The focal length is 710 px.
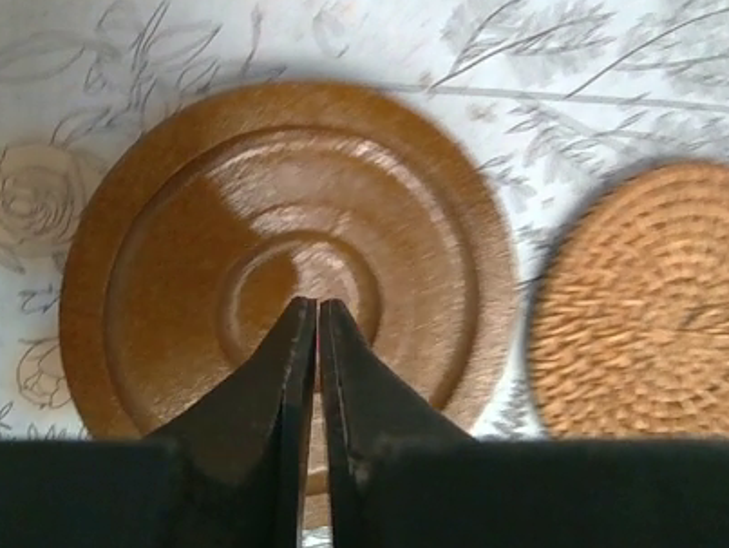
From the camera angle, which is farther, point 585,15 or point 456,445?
point 585,15

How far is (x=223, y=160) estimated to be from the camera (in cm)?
15.3

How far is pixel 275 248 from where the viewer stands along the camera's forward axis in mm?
163

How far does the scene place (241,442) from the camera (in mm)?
76

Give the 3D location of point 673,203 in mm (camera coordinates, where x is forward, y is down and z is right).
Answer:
(199, -20, 87)

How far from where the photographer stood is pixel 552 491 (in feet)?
0.11

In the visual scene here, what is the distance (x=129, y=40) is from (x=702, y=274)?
0.17 m

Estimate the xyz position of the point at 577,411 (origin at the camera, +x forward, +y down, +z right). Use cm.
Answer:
(20.6, 3.9, 6.1)

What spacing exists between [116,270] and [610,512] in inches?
5.36

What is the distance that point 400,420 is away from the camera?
0.08 metres

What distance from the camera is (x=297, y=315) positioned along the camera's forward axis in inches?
5.08

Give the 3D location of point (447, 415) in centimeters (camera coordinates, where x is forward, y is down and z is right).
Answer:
(18.8, 3.7, 2.2)

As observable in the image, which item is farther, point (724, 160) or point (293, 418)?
point (724, 160)

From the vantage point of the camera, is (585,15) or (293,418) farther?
(585,15)

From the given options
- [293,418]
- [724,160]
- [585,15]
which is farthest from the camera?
[724,160]

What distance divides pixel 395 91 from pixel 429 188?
0.084 ft

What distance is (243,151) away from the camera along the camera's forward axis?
0.504 ft

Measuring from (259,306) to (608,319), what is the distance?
10.0cm

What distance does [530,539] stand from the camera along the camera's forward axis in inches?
1.26

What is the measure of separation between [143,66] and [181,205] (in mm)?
32

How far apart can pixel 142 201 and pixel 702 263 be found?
15.8 cm

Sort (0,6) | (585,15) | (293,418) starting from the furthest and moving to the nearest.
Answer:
1. (585,15)
2. (0,6)
3. (293,418)

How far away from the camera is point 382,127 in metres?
0.16
